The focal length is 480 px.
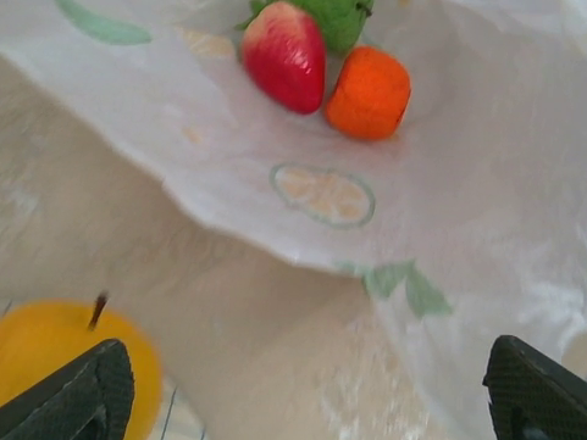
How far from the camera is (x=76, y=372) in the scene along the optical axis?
78 millimetres

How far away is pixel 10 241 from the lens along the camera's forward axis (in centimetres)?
26.8

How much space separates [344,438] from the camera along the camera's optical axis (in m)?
0.27

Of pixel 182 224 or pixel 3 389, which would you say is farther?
pixel 182 224

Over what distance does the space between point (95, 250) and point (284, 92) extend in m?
0.16

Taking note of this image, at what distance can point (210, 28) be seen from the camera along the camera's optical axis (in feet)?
1.20

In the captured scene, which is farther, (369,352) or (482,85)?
(482,85)

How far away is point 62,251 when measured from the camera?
0.893ft

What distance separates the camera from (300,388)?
0.887 ft

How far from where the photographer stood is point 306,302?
29.1 cm

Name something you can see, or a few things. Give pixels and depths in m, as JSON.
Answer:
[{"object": "orange", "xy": [40, 365], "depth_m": 0.176}]

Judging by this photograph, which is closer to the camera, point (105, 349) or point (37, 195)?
point (105, 349)

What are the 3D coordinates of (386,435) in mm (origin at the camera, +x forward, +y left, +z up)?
(270, -52, -121)

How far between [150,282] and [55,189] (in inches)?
3.22

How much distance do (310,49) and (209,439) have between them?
0.24 m

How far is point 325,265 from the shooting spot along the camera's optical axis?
22.4 centimetres

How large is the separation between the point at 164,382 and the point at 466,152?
10.72 inches

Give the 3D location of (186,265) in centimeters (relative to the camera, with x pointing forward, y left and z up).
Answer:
(28.5, 6.3, -2.6)
